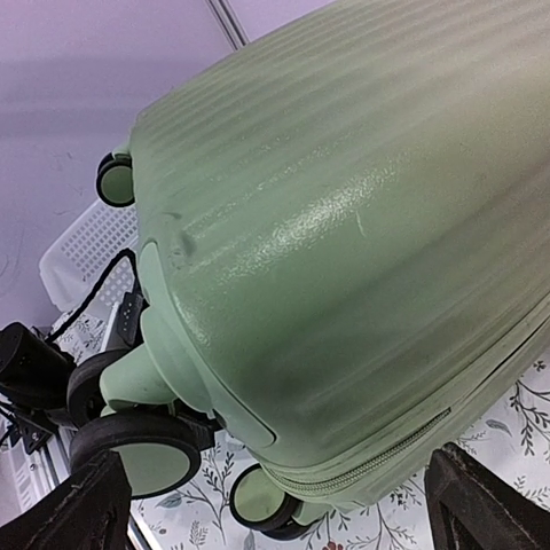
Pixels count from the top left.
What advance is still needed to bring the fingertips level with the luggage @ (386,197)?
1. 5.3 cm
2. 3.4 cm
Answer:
1
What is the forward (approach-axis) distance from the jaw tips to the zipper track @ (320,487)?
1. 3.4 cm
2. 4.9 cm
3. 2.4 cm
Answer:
2
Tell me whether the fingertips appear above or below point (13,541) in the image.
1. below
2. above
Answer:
2
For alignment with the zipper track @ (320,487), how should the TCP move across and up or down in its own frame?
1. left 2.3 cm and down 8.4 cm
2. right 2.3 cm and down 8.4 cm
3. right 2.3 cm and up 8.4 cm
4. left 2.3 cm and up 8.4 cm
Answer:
2
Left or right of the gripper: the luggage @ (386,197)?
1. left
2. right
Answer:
2
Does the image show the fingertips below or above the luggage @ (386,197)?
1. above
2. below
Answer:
2
